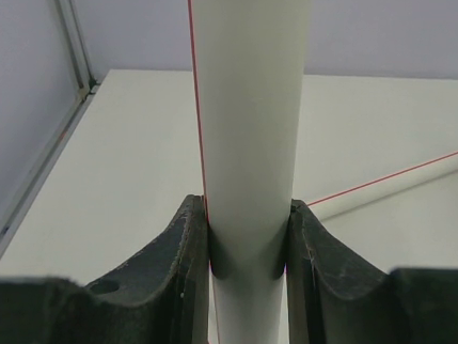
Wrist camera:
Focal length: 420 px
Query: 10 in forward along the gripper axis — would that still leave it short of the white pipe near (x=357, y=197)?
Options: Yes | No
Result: No
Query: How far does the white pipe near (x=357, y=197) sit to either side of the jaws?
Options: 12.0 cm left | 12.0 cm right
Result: 12.0 cm right
